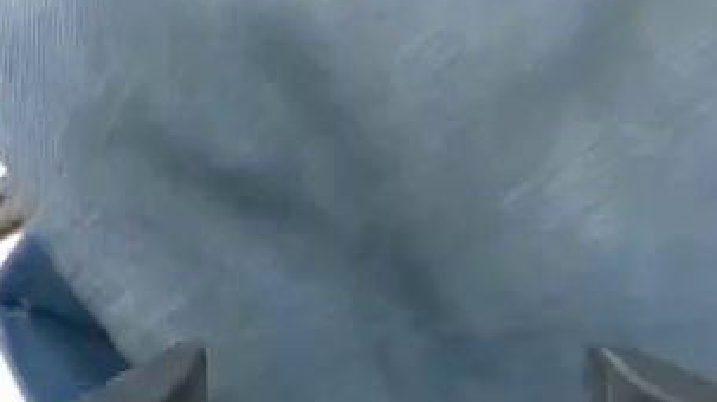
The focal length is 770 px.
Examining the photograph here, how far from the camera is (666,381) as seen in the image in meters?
0.09

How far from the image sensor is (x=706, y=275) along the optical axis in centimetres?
18.0

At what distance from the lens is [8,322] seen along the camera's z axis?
18.5cm

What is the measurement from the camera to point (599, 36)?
193mm

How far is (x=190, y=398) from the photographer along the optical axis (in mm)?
96

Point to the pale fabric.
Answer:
(505,173)

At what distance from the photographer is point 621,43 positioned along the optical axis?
193 mm

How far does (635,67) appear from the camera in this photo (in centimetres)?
19.2

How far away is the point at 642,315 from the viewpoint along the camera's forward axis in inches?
7.01
